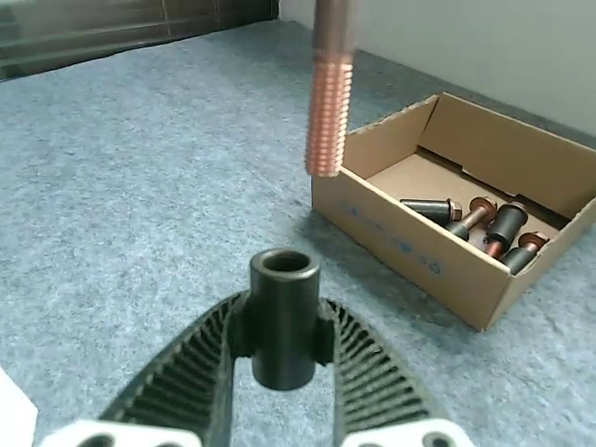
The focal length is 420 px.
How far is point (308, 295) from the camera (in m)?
0.107
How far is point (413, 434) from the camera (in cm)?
7.2
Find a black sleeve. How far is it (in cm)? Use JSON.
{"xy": [285, 317], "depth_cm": 10.7}
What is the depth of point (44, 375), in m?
0.220
